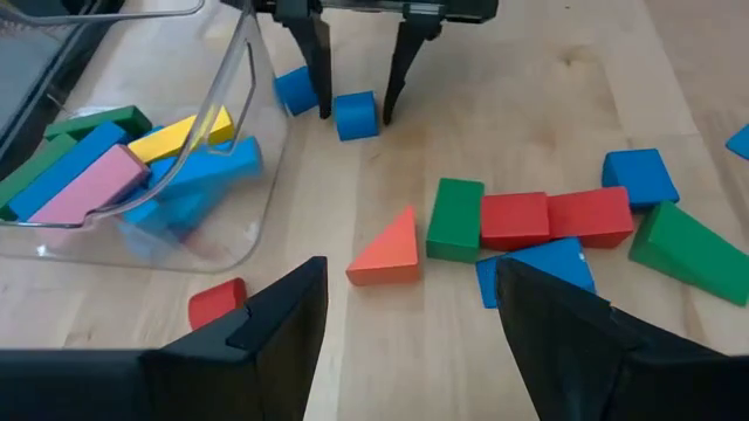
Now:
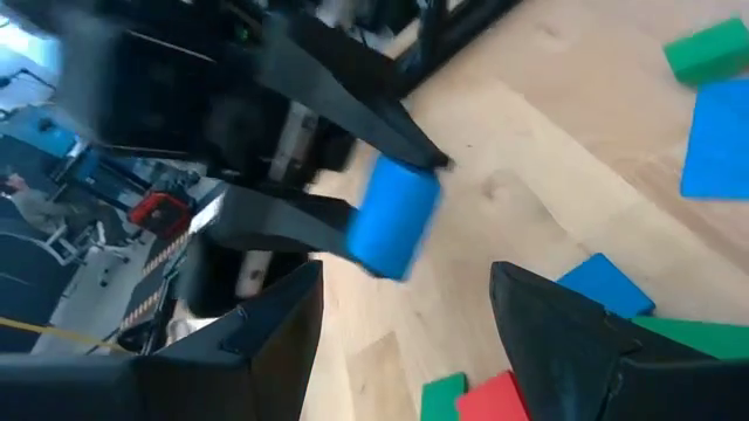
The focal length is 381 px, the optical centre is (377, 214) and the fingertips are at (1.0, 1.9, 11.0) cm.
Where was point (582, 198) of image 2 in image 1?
[648, 108]
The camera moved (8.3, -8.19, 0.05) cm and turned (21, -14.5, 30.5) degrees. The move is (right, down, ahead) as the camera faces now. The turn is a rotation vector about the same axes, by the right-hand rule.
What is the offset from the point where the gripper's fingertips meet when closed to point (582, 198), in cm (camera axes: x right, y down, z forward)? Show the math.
In image 1: (648, 108)
Lens distortion: small
Corrected for the turn = (648, 108) rotated by (-21, 14.5, -30.5) degrees = (707, 77)
Parallax in x = 707 − 582 = 125 px
Pixels from centre = 707 − 377 = 330 px
Depth = (focal length × move right − pixels from centre × move ahead) ÷ parallax = (381 × 8.3 − 330 × 0.05) ÷ 125 = (3162.3 − 16.5) ÷ 125 = 3145.8 ÷ 125 = 25.2 cm
Right of the camera = (x − centre x) × depth ÷ focal length = (582 − 377) × 25.2 ÷ 381 = 13.6 cm
Down from the camera = (y − centre y) × depth ÷ focal length = (198 − 214) × 25.2 ÷ 381 = -1.1 cm
From the fingertips = (right, down, depth) − fingertips = (13.6, -1.1, 25.2) − (1.0, 1.9, 11.0) = (12.6, -3.0, 14.2) cm
If I closed now, would that point be between the fingertips? no
